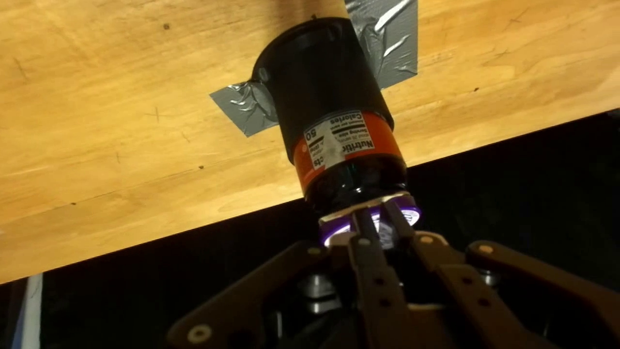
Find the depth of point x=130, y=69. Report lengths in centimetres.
23cm

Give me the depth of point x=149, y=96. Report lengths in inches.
10in

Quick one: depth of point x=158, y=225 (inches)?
18in

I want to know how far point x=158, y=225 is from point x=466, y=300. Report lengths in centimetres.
44cm

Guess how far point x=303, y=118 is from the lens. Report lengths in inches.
9in

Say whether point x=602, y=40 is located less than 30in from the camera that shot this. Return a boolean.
true

